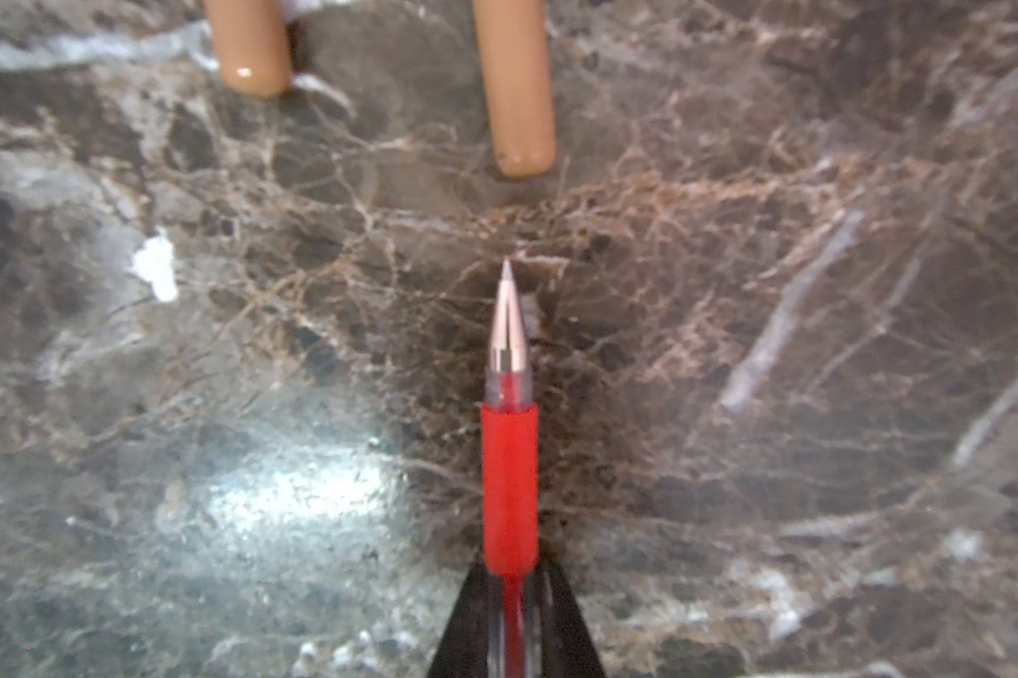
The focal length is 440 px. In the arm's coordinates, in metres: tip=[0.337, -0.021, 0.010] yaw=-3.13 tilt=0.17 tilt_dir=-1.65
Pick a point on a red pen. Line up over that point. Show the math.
Red pen: pixel (510, 411)
Spot straight below the gripper: (508, 552)
Gap right in the picture ≈ 0.001 m
Gap up in the picture ≈ 0.035 m
Picture right, in the arm's axes = (cos(yaw), sin(yaw)) = (cos(-3.13), sin(-3.13)) = (-1.000, -0.012)
Picture up, in the arm's axes = (-sin(yaw), cos(yaw)) = (0.012, -1.000)
Move = gap right * picture right + gap up * picture up = 0.001 * (-1.000, -0.012) + 0.035 * (0.012, -1.000) = (-0.001, -0.035) m
Target = tip + move = (0.337, -0.021) + (-0.001, -0.035) = (0.336, -0.056) m
Length of the move = sqrt((-0.001)^2 + (-0.035)^2) = 0.035 m
Lined up to begin with (within 0.02 m)? 0.035 >= 0.02, so no
